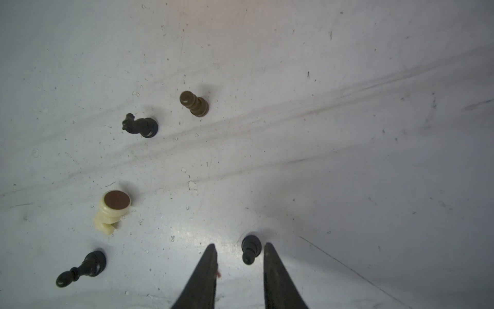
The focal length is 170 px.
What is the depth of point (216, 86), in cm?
15.3
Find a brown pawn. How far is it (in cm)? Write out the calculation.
Position in the image: (194, 103)
Edge pixels: (183, 92), (206, 113)
Apparent size = √((206 - 183)² + (113 - 92)²) = 31 px
Actual size ≈ 2.5 cm
Distance from the camera = focal length × actual size / apparent size = 170 × 2.5 / 31 = 13.7 cm
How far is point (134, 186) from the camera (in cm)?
16.7
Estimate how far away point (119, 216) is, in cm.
15.4
